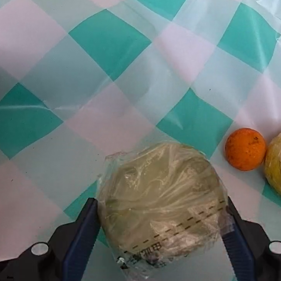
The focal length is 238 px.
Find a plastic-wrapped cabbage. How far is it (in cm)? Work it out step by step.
Position in the image: (161, 198)
Edge pixels: (102, 228), (216, 174)
Size in the image = √((216 − 102)² + (228 − 174)²) = 126 px
Actual size ≈ 5.7 cm
Depth = focal length × actual size / size in the image = 238 × 5.7 / 126 = 10.8 cm
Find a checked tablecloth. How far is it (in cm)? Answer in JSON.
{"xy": [45, 83], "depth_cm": 17.3}
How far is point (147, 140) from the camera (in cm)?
19.8
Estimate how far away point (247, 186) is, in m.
0.19
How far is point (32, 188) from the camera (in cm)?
13.9
